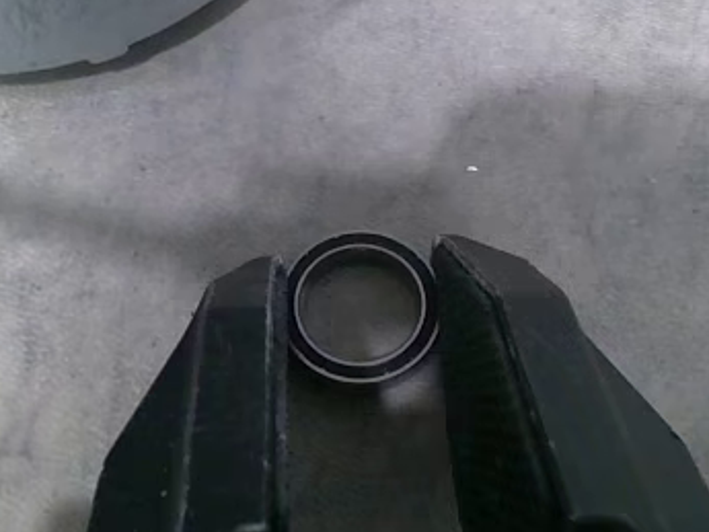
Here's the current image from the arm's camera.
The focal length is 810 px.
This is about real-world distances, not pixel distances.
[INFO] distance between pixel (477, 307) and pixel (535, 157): 4.0 centimeters
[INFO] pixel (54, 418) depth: 9.8 centimeters
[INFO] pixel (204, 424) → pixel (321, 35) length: 7.5 centimeters
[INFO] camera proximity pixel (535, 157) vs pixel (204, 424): pixel (204, 424)
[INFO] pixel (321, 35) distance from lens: 12.3 centimeters
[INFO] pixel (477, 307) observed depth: 8.2 centimeters
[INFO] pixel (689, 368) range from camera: 10.2 centimeters
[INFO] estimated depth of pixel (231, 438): 6.6 centimeters
